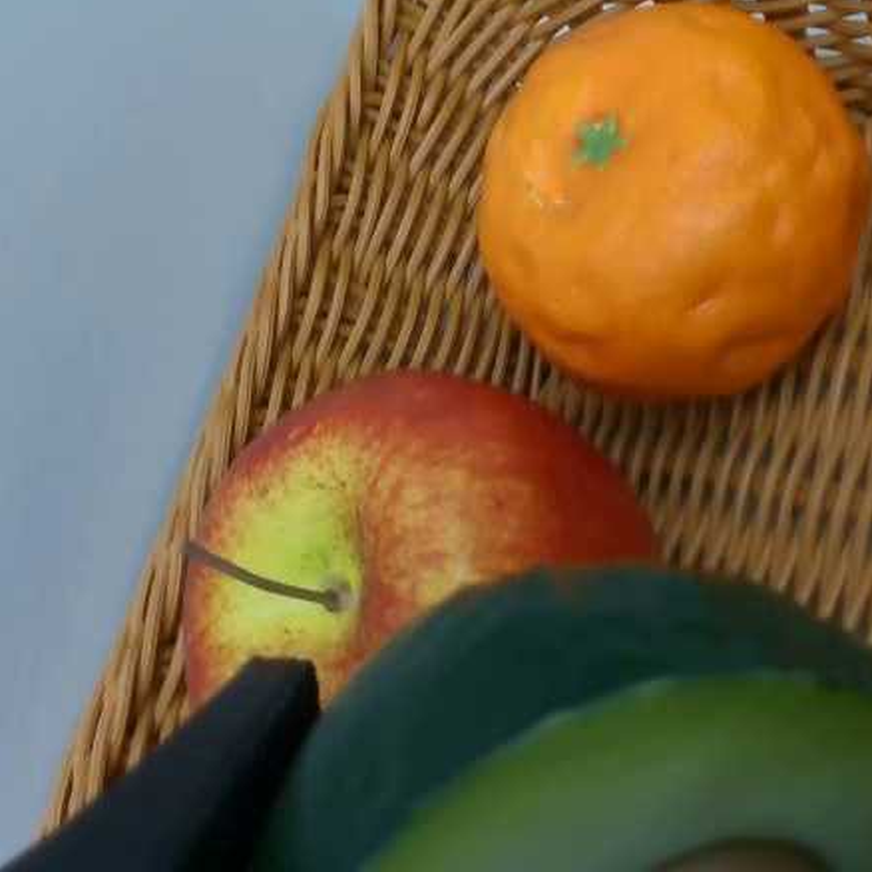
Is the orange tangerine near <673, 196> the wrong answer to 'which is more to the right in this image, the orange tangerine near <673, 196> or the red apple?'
no
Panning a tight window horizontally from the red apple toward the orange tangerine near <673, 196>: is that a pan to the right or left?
right
